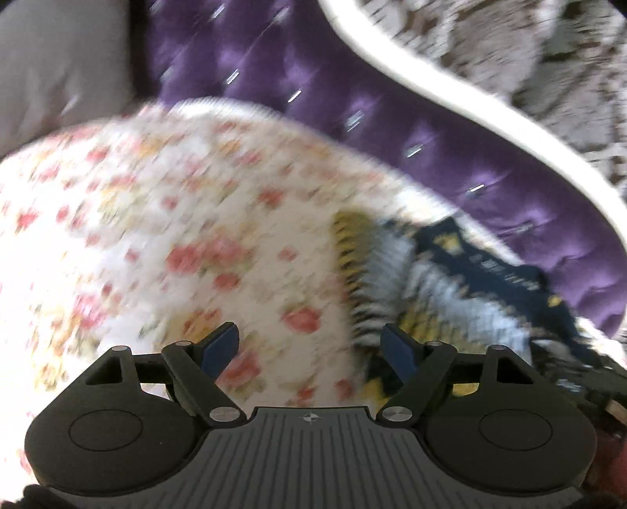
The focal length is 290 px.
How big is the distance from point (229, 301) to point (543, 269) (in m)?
0.436

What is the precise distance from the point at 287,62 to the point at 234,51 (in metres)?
0.082

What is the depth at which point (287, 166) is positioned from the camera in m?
0.305

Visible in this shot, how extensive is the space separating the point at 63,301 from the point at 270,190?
20.4 cm

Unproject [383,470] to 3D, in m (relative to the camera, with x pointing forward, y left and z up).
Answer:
(0.043, -0.014, -0.040)

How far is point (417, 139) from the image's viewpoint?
1.138 ft

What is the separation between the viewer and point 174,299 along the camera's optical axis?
6.57 inches

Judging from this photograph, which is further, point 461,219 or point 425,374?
point 461,219

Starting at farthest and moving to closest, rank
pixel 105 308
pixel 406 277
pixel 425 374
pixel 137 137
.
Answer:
pixel 137 137
pixel 406 277
pixel 105 308
pixel 425 374

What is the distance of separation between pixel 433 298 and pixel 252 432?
178 mm

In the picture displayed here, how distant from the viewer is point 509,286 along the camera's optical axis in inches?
11.73

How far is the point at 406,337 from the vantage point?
116 mm

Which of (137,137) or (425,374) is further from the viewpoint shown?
(137,137)

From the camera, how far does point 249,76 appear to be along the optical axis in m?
0.353

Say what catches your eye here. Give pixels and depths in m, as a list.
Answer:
- flowered cover (156, 219): 0.200 m
- sweater (439, 274): 0.222 m

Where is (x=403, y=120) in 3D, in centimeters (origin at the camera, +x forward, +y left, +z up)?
(34.3, -12.6, 18.8)

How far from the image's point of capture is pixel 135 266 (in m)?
0.170

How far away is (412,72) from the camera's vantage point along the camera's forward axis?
32.5 centimetres
